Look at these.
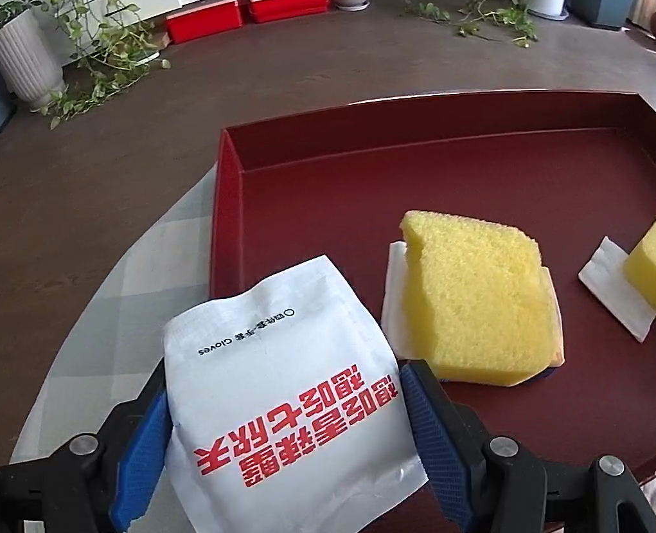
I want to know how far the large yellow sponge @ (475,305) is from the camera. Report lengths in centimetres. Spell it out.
fourteen centimetres
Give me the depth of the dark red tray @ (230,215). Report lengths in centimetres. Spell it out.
twenty-three centimetres
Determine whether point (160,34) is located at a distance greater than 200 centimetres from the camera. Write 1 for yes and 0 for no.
0
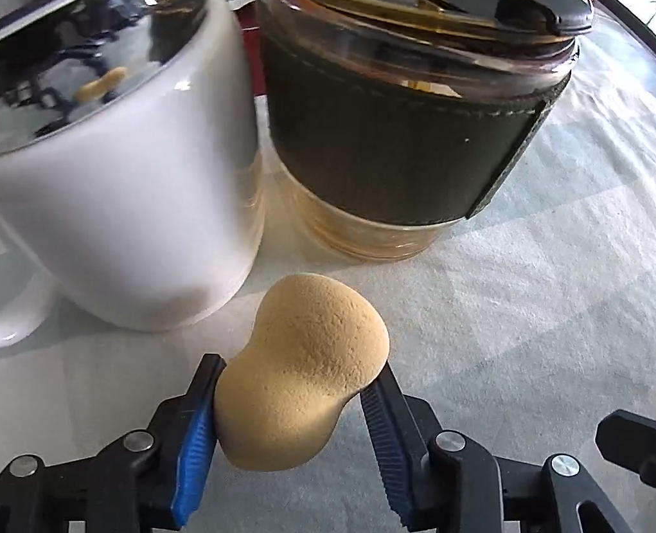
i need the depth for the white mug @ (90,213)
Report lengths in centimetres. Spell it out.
seven centimetres
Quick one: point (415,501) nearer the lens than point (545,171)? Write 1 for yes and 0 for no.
1
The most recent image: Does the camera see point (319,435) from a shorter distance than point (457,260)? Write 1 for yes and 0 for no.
1
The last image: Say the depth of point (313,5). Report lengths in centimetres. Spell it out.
six centimetres
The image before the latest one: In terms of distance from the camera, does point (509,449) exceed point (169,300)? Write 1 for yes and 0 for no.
0
